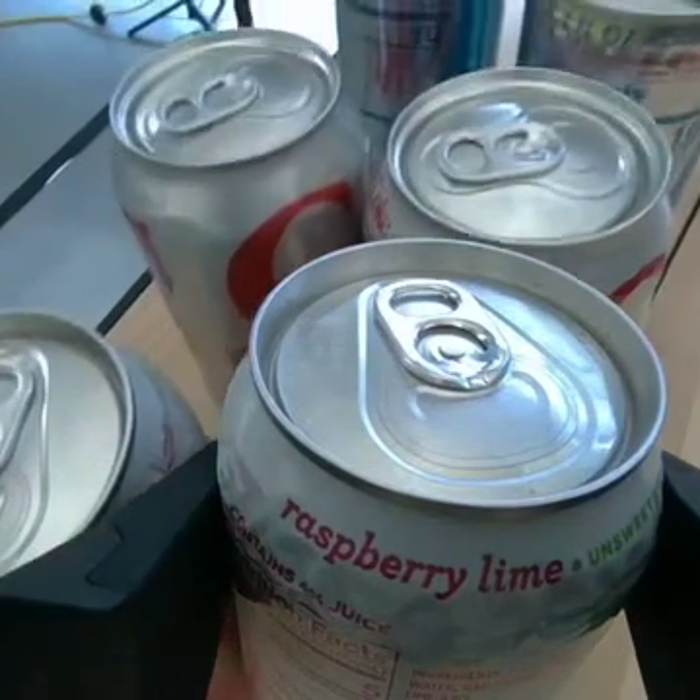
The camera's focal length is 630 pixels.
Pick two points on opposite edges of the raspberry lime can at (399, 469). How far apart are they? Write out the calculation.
Physical span ≈ 5.7 cm
Opposite edges: (218, 469), (662, 469)
Apparent span = 662 - 218 = 444 px
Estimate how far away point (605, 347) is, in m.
0.09
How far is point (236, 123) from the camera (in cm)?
14.1
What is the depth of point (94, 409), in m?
0.11
